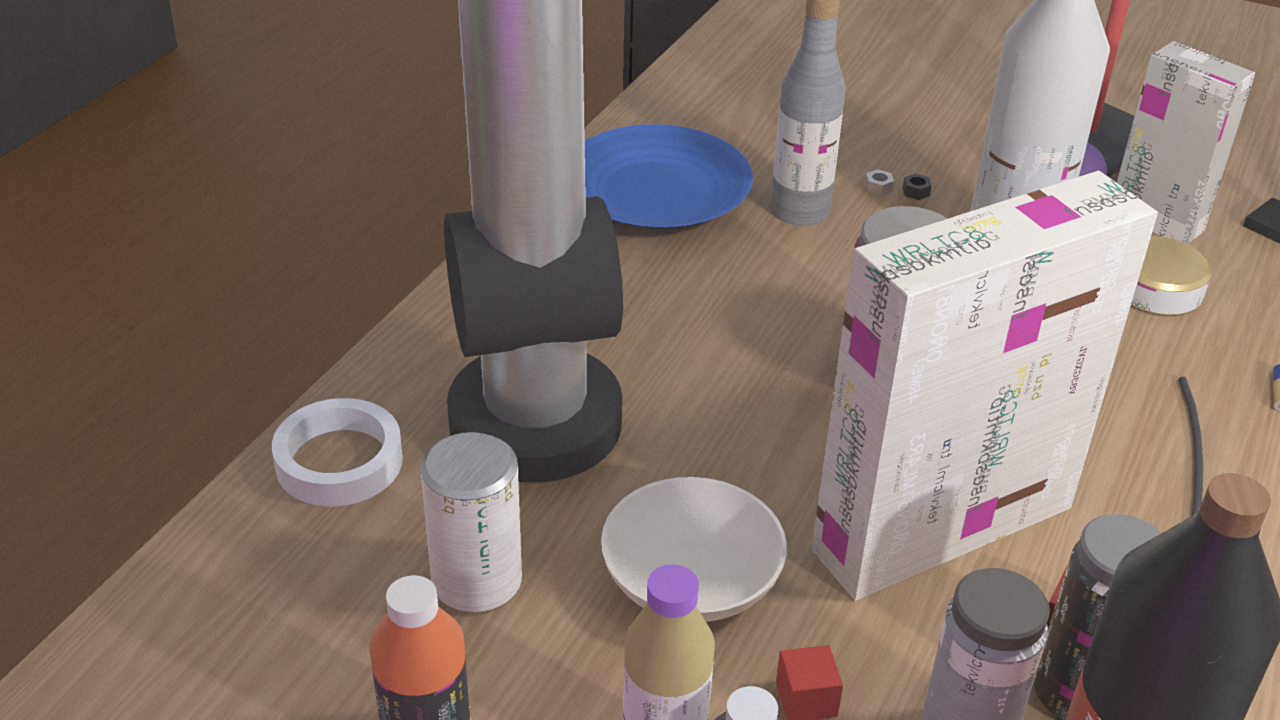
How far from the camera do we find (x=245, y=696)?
1012mm

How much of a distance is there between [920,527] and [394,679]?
39.8cm

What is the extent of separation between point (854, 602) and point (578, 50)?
0.442m

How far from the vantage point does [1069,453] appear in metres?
1.119

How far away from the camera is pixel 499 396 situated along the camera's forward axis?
1.166 meters

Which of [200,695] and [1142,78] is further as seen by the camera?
[1142,78]

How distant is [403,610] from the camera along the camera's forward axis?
2.897ft

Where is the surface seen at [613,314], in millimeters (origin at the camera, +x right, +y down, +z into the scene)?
(-20, -34, 1107)

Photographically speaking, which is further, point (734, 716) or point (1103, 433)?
point (1103, 433)

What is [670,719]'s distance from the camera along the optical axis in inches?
35.64

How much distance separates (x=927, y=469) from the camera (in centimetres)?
103.6

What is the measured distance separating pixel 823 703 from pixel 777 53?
3.104ft

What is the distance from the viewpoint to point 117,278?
250.3 cm

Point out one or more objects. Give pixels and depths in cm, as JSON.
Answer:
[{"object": "bowl", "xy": [697, 540], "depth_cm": 112.8}, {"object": "jar", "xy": [988, 648], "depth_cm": 89.7}]

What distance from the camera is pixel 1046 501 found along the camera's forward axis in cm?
114.4

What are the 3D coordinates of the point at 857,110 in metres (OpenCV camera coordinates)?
(0.239, -0.275, 1.641)

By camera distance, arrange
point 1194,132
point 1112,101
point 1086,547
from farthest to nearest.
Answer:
point 1112,101
point 1194,132
point 1086,547

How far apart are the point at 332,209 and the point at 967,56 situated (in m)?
1.324
